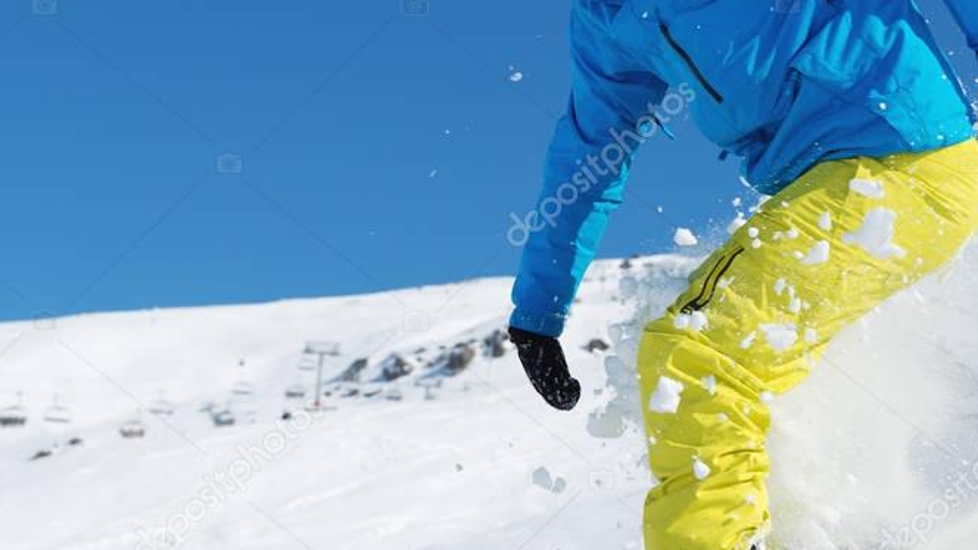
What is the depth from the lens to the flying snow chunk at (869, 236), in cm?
243.4
